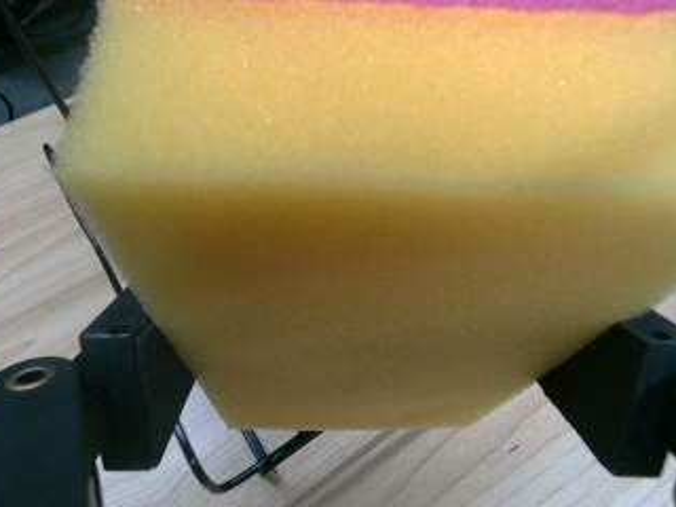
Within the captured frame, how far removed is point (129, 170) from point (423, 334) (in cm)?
4.3

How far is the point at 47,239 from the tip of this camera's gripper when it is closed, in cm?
22.8

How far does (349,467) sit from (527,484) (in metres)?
0.07

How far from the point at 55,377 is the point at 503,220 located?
61 mm

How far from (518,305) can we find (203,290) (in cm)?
3.7

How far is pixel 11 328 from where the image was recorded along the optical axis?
230 mm

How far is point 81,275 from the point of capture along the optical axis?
0.25 metres

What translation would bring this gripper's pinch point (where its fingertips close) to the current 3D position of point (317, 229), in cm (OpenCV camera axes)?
(-0.6, -1.0, -7.4)

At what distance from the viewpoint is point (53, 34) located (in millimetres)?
1427

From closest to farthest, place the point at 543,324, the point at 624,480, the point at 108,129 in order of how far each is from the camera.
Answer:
the point at 108,129
the point at 543,324
the point at 624,480

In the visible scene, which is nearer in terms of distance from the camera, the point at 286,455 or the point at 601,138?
the point at 601,138

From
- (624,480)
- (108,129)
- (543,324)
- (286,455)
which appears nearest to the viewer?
(108,129)

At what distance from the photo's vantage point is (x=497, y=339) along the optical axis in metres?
0.07

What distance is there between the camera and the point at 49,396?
2.31 inches

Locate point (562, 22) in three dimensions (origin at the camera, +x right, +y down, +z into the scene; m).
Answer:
(0.021, -0.022, 0.044)

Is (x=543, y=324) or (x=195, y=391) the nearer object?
(x=543, y=324)

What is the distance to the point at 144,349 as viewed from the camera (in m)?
0.07

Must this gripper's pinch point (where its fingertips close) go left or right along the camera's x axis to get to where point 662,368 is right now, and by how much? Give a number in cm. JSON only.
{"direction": "right", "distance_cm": 4.2}

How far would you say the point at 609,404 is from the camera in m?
0.07

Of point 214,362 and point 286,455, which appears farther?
point 286,455

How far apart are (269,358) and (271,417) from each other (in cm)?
4.2

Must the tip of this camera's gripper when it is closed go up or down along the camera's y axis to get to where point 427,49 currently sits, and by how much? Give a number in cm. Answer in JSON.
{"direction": "up", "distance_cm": 2.6}

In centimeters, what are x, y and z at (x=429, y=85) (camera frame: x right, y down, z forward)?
(0.8, -1.4, 3.9)

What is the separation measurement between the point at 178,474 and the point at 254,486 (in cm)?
3.4

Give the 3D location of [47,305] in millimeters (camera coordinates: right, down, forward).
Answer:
(-156, 28, 237)

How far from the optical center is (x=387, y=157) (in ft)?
0.12

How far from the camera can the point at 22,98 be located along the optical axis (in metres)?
1.30
